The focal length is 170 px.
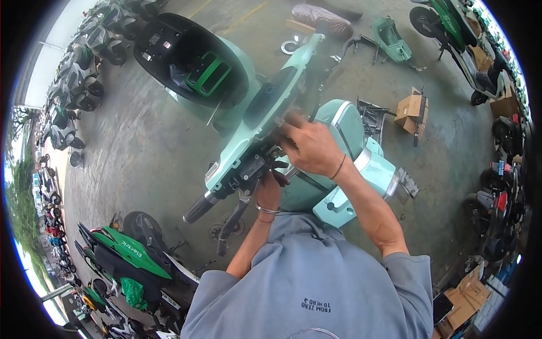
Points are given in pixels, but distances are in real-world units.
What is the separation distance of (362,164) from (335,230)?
0.23m

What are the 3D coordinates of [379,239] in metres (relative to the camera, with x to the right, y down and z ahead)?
(0.238, 0.159, 0.308)

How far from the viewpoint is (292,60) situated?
31.1 centimetres

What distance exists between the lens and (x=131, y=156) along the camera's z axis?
5.054 ft

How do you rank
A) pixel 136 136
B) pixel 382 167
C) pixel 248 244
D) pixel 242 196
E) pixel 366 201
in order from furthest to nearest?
pixel 136 136 → pixel 382 167 → pixel 248 244 → pixel 242 196 → pixel 366 201

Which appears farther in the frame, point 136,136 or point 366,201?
point 136,136

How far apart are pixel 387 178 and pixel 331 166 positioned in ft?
1.05

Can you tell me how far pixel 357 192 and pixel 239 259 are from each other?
0.32m

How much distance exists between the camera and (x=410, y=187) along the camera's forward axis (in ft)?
4.15

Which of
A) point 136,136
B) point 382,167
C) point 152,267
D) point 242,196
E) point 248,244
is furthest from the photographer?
point 136,136

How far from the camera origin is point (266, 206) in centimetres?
37.3

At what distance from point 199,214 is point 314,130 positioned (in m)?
0.30

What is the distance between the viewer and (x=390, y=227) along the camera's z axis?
0.29m

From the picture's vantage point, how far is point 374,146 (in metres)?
0.59

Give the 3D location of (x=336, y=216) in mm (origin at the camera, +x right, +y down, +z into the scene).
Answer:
(185, 138, 460)

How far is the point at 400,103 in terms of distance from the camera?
3.945 feet

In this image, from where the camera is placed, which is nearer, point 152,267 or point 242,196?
point 242,196

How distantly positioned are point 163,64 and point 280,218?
761mm

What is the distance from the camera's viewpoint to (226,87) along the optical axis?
2.199 feet

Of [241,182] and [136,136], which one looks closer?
[241,182]

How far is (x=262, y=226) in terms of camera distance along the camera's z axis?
38.3 centimetres

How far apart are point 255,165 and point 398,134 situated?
5.076 ft

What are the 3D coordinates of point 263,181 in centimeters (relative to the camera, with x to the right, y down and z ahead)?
(-1.8, 2.9, 36.5)
